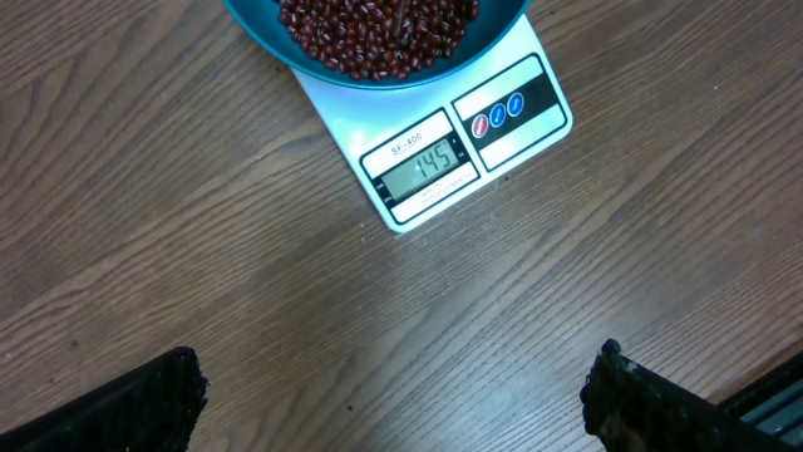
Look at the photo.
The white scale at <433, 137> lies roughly 20.8 centimeters from the fingertips.
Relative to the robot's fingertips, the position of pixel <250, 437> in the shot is lower.
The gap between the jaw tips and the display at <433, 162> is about 20.7 centimeters.
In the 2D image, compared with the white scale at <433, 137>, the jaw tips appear lower.
